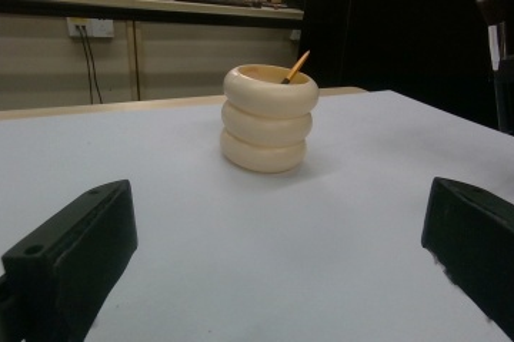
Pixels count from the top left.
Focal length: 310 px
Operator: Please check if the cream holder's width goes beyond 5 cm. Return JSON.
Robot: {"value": true}
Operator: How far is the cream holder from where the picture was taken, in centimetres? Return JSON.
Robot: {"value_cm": 30.5}
